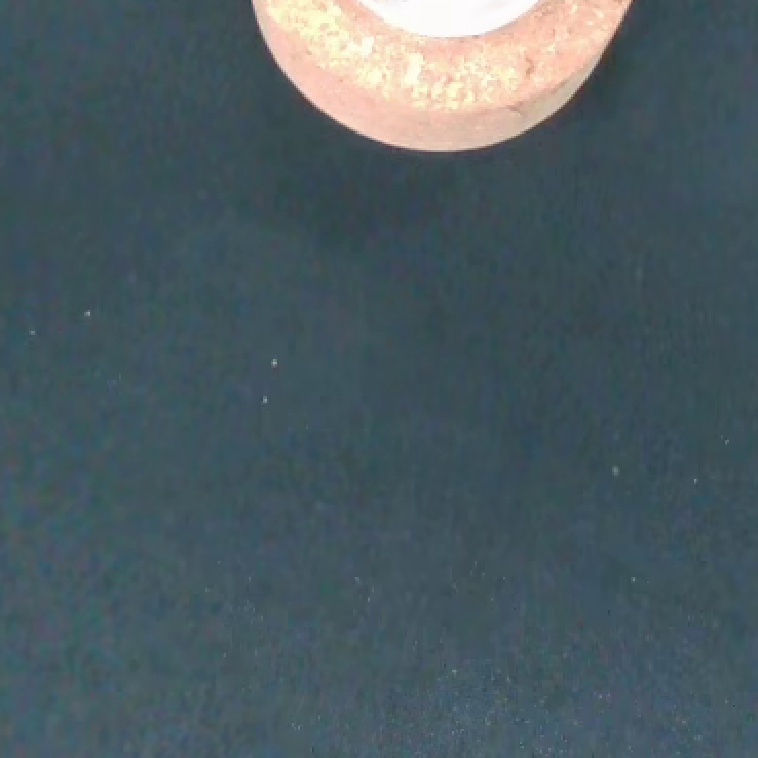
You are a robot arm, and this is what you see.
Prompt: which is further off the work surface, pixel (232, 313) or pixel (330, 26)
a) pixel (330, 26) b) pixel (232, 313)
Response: a) pixel (330, 26)

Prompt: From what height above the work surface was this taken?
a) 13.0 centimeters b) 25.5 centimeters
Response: b) 25.5 centimeters

